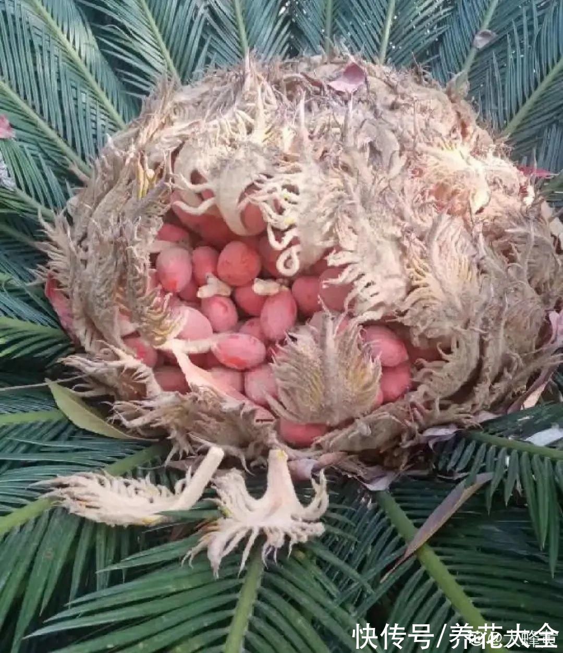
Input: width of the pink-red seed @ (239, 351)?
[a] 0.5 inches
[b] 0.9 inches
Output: b
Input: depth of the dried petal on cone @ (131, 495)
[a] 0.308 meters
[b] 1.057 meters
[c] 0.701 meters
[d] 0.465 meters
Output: c
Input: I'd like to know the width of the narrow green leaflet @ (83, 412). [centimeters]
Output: 1.6 centimeters
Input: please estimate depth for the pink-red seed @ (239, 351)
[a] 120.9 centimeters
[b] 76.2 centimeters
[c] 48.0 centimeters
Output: b
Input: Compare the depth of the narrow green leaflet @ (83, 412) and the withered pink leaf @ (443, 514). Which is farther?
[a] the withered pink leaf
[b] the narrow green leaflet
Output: b
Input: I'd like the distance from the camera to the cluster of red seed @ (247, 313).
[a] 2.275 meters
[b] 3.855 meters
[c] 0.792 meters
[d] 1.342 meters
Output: c
